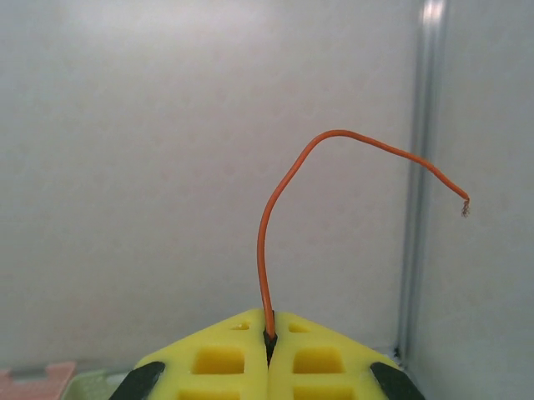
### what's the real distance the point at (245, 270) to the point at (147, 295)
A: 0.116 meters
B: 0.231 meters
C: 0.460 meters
B

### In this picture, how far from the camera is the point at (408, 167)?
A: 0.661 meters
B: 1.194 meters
A

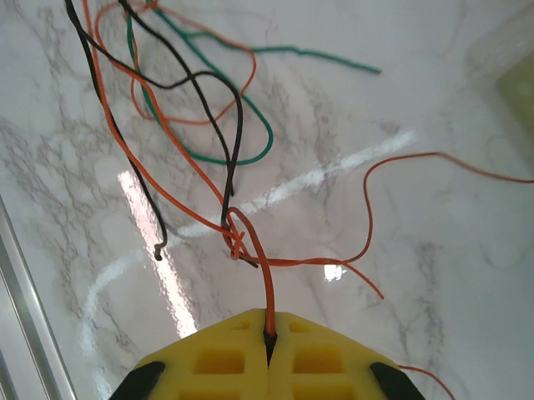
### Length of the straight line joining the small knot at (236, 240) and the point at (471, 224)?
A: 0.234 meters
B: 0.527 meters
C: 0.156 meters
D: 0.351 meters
C

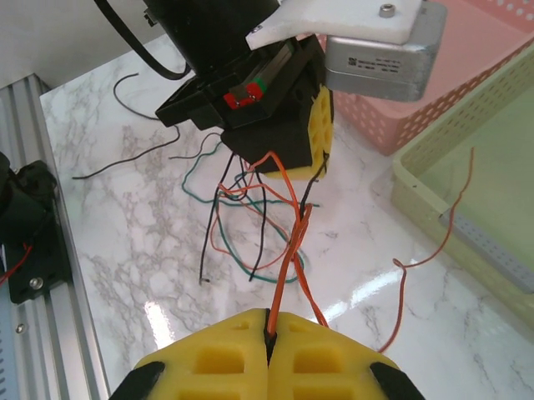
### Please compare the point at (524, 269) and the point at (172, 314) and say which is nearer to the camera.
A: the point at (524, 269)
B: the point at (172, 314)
A

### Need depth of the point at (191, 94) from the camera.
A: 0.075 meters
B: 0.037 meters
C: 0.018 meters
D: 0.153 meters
D

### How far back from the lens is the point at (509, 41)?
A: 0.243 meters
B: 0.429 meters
B

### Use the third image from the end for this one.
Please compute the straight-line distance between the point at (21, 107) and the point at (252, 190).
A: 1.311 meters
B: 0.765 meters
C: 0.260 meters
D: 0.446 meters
D

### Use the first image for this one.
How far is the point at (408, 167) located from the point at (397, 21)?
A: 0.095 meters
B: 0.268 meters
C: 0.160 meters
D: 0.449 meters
B

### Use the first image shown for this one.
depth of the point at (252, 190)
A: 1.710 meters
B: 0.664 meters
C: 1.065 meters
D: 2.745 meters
B

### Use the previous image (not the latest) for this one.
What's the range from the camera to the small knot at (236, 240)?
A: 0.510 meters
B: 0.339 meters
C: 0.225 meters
C

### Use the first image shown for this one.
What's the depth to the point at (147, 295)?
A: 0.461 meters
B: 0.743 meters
B

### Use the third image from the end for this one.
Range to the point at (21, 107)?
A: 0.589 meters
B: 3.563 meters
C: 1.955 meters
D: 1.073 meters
A

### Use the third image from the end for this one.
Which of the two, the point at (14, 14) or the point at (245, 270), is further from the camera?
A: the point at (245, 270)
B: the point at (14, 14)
A

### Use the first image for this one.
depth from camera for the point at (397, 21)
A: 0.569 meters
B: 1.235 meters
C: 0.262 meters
A

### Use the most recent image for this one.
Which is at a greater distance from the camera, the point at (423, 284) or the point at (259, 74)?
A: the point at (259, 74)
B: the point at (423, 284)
B

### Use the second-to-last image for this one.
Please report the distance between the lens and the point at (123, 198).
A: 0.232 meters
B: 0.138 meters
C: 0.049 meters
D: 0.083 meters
A

